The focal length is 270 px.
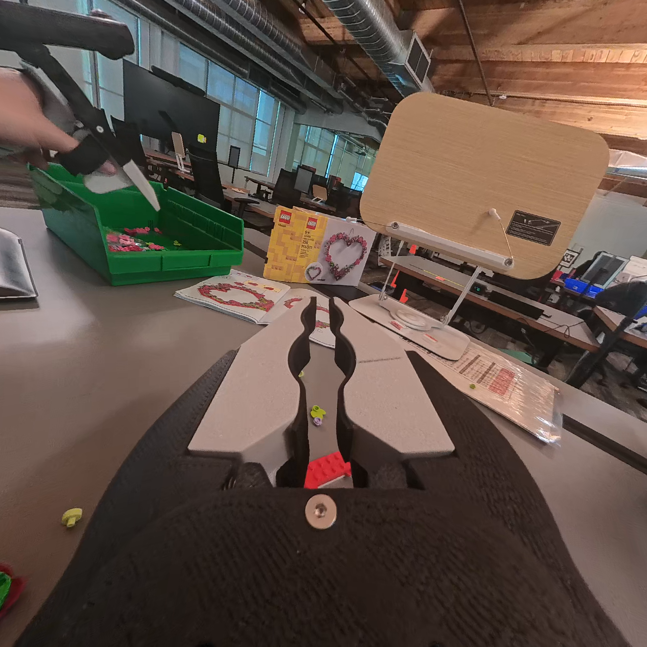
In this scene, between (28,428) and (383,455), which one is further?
(28,428)

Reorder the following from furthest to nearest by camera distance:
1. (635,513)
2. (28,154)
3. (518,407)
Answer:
(518,407) → (28,154) → (635,513)

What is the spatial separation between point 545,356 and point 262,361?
2046mm

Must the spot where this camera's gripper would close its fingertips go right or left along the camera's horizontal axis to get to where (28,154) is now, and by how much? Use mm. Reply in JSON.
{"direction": "left", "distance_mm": 318}

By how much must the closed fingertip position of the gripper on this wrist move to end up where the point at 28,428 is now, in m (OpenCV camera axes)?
(-0.195, 0.083, 0.027)

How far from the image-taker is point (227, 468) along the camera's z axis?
2.41 inches

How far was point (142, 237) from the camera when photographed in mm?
559

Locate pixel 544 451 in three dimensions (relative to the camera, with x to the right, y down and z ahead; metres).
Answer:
(0.252, 0.146, 0.309)

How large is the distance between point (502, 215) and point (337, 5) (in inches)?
150.10

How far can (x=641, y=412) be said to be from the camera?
2419 mm

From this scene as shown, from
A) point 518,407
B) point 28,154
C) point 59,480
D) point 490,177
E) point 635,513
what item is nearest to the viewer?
point 59,480

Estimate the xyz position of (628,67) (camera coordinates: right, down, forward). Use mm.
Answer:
(3978, -3332, 3539)

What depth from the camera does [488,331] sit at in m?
3.280

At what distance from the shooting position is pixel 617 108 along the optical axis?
173.26 inches

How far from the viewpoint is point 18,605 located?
0.117 meters

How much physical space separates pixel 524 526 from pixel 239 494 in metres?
0.055

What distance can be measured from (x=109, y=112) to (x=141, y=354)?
7086mm

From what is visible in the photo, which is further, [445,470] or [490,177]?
[490,177]

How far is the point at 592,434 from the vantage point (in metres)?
0.368

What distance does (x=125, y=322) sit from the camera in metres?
0.306

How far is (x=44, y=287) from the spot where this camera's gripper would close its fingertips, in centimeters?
37.1

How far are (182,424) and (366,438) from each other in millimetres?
48

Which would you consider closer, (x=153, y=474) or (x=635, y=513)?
(x=153, y=474)

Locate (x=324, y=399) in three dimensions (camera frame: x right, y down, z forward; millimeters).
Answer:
(1, 80, 283)

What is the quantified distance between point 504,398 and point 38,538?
46.7cm

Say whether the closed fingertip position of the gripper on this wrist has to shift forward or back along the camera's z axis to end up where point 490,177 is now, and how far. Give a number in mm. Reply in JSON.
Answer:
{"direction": "forward", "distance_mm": 291}

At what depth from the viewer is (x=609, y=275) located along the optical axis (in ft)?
8.502
